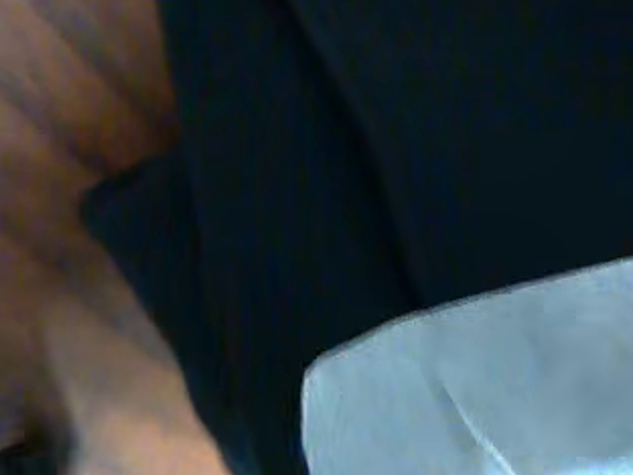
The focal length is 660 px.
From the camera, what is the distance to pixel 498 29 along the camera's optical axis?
85mm

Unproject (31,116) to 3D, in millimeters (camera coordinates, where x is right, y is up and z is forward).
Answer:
(-35, 15, 82)

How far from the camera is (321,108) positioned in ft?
0.28

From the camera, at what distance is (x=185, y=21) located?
0.266 feet

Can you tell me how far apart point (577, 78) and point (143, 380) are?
0.08 meters

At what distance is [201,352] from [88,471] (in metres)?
0.03

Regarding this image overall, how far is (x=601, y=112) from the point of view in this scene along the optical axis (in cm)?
9.1

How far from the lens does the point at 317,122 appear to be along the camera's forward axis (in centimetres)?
8.5

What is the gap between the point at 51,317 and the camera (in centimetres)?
9.2

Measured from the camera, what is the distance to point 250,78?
8.3 centimetres

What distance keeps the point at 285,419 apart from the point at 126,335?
0.087 feet

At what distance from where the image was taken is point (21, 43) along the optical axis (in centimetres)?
7.9

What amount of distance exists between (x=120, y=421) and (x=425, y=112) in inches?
2.53

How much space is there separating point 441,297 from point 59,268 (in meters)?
0.05

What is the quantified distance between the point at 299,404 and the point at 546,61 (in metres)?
0.06

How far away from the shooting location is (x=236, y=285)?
86 millimetres

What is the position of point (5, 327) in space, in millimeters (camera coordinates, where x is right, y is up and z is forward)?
(-41, -12, 90)

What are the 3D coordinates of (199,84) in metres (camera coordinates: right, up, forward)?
(-0.014, 0.019, 0.082)
